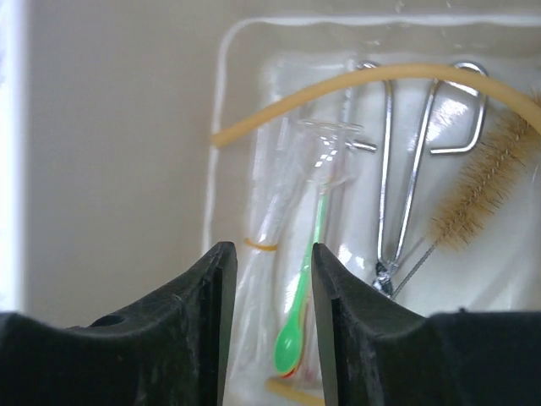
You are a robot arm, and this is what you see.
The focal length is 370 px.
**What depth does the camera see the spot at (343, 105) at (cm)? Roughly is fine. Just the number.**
21

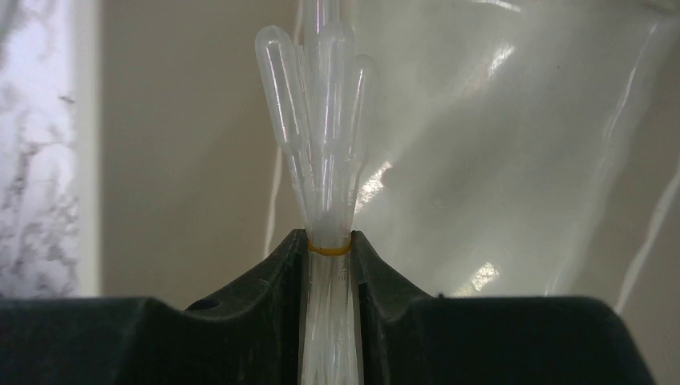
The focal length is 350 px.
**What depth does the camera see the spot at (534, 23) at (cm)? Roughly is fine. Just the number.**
18

